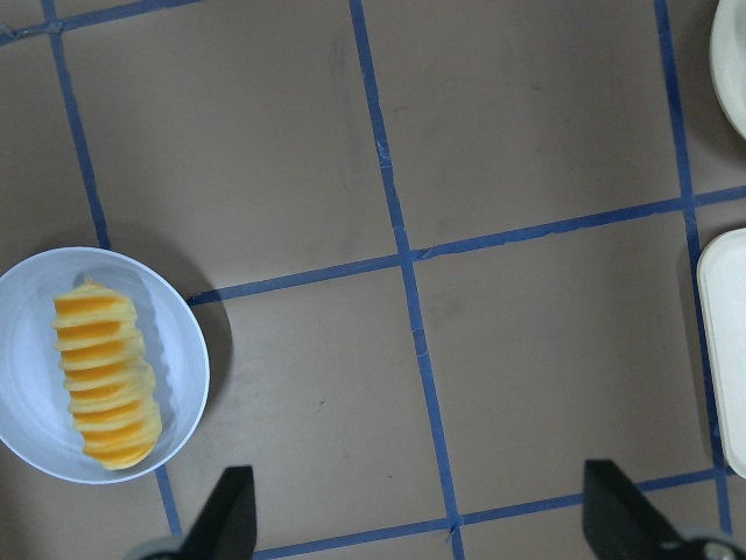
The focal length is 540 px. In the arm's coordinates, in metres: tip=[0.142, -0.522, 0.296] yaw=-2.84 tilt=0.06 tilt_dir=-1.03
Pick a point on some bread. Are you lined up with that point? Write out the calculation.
Bread: at (104, 377)
Spot straight below the gripper: (395, 328)
Offset right in the image ≈ -0.230 m
Offset up in the image ≈ -0.029 m
Image right, in the arm's axes = (cos(yaw), sin(yaw)) = (cos(-2.84), sin(-2.84)) = (-0.955, -0.297)
Image up, in the arm's axes = (-sin(yaw), cos(yaw)) = (0.297, -0.955)
Move = offset right × image right + offset up × image up = -0.230 × (-0.955, -0.297) + (-0.029) × (0.297, -0.955) = (0.211, 0.096) m
Target = tip + move = (0.142, -0.522) + (0.211, 0.096) = (0.353, -0.426) m
Distance to move = √(0.211² + 0.096²) = 0.232 m
Lined up (within 0.02 m)? 0.232 ≥ 0.02, so no
